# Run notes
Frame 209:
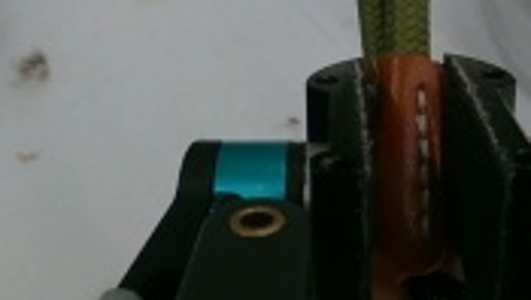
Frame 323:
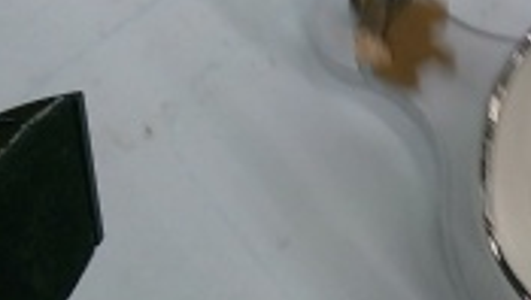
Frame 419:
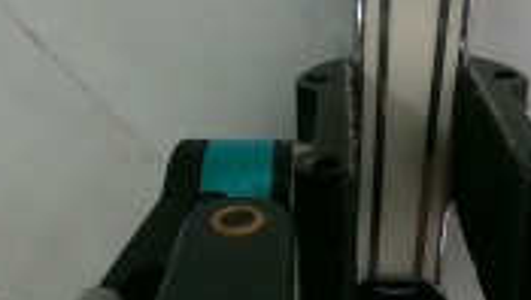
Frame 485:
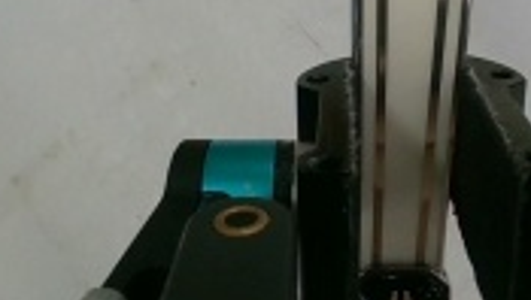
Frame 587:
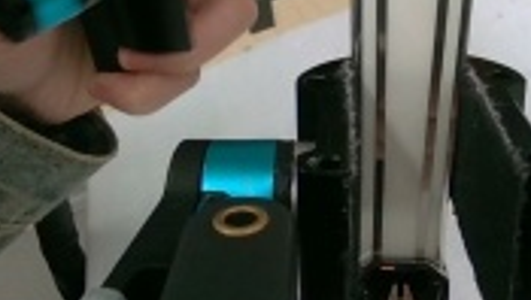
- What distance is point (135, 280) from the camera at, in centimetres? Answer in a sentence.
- Point (135, 280) sits about 7.3 centimeters away.
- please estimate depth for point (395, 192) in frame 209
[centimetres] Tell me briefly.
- About 9.5 centimeters.
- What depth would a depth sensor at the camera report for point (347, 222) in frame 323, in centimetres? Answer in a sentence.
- That's 27.8 centimeters.
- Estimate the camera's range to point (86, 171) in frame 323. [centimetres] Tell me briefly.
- 9.1 centimeters from the camera.
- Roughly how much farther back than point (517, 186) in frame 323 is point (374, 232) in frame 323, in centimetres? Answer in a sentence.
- It's 5.3 centimeters deeper.
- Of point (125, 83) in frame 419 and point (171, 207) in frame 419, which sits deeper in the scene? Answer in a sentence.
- Point (125, 83) in frame 419 is further.
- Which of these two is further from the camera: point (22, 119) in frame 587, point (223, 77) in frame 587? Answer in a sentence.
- The farther one is point (223, 77) in frame 587.
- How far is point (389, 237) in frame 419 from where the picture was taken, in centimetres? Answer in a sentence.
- The camera is 9.1 centimeters from point (389, 237) in frame 419.
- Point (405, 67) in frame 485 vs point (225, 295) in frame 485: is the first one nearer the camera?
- No
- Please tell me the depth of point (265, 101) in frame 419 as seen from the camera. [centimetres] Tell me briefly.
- Roughly 11.7 centimeters from the viewpoint.
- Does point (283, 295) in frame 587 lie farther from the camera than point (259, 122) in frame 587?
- No
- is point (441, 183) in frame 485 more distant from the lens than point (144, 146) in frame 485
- No
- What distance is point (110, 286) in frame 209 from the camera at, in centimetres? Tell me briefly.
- 29.5 centimeters.
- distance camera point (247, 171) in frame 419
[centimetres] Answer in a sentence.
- It's 8.5 centimeters away.
